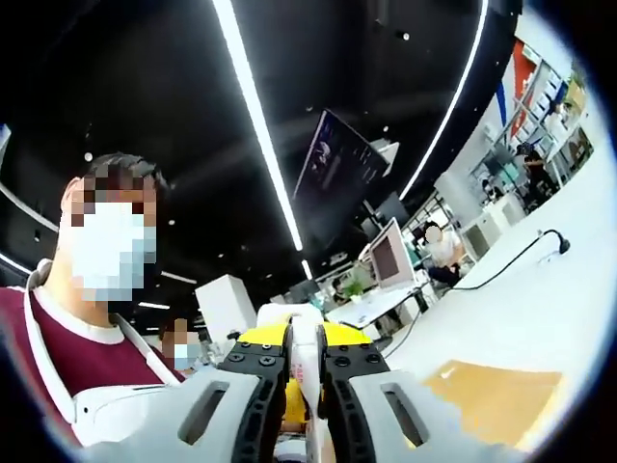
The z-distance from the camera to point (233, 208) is 3.3 m.
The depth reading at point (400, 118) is 3.1 m.
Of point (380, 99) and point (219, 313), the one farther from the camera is point (219, 313).
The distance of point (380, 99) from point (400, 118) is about 0.7 m.
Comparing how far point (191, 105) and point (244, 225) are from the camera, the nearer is point (191, 105).
